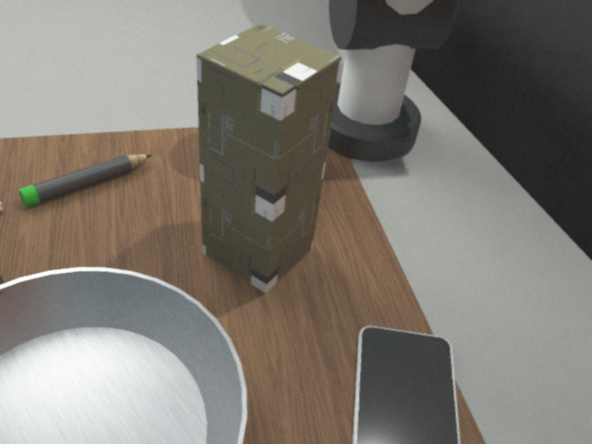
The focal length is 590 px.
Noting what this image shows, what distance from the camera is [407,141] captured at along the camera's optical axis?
66.5 cm

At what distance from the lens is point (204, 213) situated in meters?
0.505

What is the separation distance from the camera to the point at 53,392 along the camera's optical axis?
0.426 m

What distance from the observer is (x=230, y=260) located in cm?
52.0

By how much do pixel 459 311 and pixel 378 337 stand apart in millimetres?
88

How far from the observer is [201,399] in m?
0.433

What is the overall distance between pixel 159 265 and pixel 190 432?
0.542ft

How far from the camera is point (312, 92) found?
0.410 m

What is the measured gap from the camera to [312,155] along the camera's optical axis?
18.10 inches

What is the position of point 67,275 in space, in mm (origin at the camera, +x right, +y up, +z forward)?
(-177, -41, 457)

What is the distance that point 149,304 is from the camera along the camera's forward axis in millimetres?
462

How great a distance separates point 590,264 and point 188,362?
40.3cm

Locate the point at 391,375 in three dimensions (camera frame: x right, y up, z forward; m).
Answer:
(0.075, -0.120, 0.457)

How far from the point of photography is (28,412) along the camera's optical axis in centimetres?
41.4

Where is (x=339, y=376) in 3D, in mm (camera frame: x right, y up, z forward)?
(34, -121, 462)

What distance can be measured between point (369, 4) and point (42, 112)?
15.55 inches
